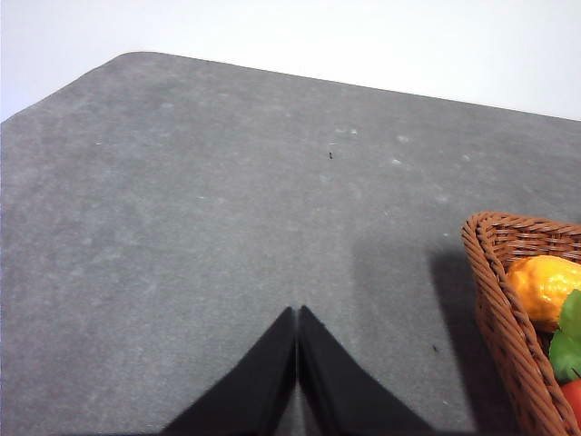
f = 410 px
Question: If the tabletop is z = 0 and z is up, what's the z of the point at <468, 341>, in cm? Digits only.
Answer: 0.0

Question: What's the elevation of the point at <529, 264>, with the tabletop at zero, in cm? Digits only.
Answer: 5.9

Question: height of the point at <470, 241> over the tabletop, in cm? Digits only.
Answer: 6.4

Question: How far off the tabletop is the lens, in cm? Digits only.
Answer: 21.2

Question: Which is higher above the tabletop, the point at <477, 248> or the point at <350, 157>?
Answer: point at <477, 248>

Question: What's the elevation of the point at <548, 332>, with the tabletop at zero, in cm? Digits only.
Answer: 2.9

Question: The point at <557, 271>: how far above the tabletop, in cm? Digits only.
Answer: 6.3

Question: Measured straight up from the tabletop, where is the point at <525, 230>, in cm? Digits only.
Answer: 6.0

